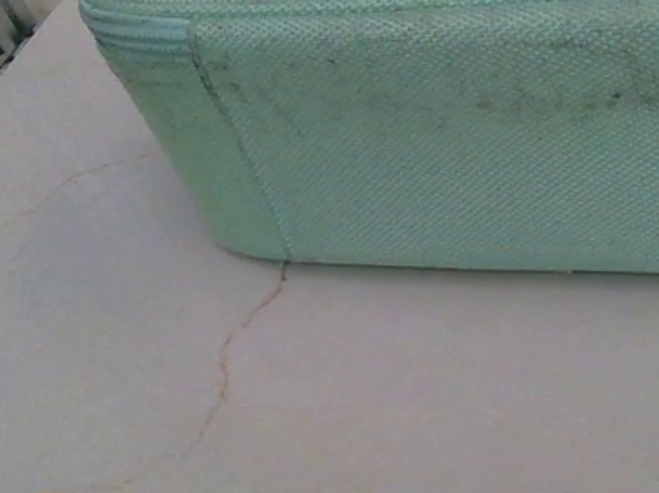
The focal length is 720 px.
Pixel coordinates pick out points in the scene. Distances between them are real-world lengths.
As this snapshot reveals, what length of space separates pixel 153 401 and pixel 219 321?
3.1 cm

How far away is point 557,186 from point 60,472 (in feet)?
0.509

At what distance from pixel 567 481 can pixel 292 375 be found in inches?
3.24

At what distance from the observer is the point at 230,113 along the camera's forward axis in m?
0.191

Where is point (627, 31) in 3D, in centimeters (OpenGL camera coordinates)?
(5.9, 4.3, -13.7)

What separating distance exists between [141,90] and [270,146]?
39 millimetres

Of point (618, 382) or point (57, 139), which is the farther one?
point (57, 139)

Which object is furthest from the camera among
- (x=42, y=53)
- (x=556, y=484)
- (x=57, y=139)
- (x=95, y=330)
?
(x=42, y=53)

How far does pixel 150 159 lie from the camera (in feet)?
1.011

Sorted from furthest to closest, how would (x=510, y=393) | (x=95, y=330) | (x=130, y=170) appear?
(x=130, y=170) → (x=95, y=330) → (x=510, y=393)

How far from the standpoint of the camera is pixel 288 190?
0.673ft

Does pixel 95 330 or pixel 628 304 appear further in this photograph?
pixel 95 330

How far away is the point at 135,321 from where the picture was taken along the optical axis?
0.242 meters

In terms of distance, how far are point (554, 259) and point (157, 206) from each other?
0.157 m

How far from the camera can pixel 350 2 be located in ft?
0.540

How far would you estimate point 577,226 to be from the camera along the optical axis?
7.01 inches

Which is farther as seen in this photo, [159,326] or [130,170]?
[130,170]

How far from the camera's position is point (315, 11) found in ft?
0.550

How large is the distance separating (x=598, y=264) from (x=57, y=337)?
6.84 inches

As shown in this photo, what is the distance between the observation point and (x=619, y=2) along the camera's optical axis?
13.8 centimetres

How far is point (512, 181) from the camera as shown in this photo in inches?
6.89

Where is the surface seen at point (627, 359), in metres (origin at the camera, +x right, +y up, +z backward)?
(0.076, -0.029, -0.175)

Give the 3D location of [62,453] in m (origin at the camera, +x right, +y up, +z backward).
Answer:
(-0.074, -0.059, -0.212)
